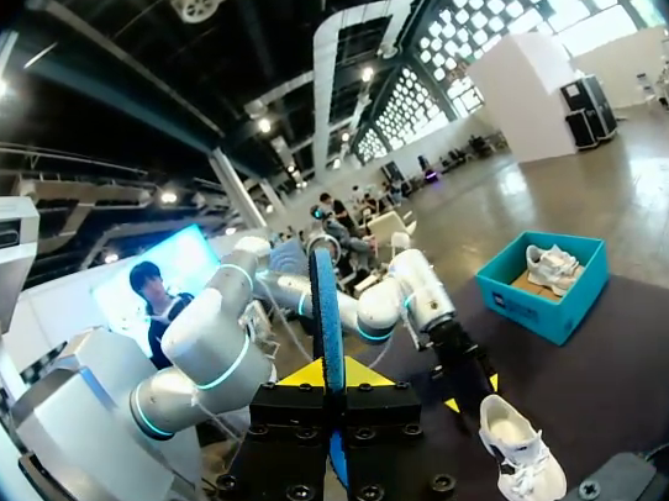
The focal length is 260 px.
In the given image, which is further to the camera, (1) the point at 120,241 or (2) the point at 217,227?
(2) the point at 217,227

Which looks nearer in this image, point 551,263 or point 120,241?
point 551,263

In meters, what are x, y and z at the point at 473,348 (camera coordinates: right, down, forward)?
(0.280, 0.195, 0.443)

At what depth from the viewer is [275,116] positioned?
6282 mm

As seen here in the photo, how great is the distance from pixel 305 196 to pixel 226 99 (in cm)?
404.1

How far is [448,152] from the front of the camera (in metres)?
7.27

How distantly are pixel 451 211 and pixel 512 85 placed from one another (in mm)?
3282

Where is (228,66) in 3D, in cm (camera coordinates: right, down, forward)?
(-209.5, -370.4, 390.1)

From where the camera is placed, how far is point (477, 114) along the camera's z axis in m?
5.99

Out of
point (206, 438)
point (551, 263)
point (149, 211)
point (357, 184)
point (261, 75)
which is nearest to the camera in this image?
point (551, 263)

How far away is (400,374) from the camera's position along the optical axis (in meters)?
0.77

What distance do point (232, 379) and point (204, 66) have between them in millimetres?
5382

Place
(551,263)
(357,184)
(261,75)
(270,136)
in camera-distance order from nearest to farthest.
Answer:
(551,263), (261,75), (270,136), (357,184)

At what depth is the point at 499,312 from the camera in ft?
2.36

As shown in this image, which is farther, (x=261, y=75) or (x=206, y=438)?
(x=261, y=75)

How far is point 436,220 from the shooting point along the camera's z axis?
16.601 feet

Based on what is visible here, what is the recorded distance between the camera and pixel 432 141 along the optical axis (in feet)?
24.16

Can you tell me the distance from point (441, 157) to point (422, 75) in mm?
2739

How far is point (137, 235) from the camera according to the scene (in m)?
5.37

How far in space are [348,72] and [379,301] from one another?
7.53 meters

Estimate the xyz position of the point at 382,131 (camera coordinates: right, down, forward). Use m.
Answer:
(1.610, -4.097, 8.150)

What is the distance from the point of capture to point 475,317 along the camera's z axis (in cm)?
78.7

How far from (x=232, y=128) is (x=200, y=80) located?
2088 mm
